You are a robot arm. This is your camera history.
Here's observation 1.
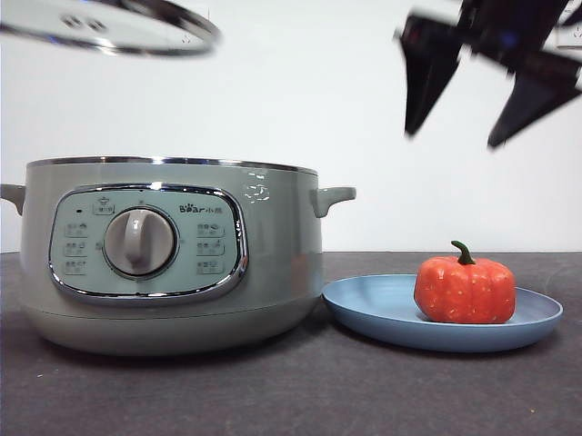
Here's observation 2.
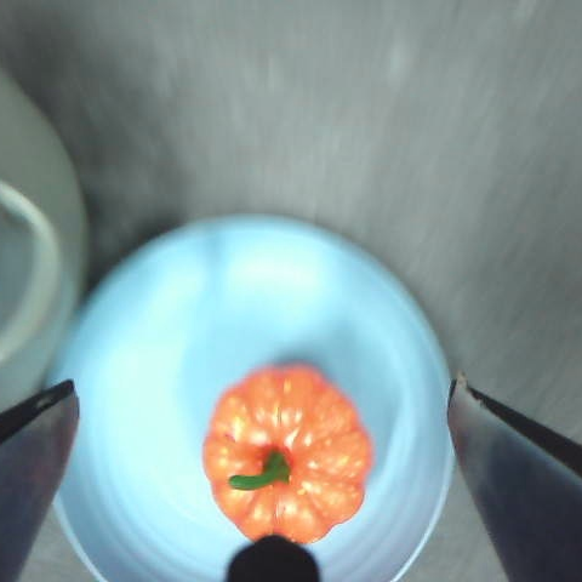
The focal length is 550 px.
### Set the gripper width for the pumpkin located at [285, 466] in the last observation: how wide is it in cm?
7.1cm.

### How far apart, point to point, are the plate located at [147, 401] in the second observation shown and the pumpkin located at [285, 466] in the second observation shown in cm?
10.1cm.

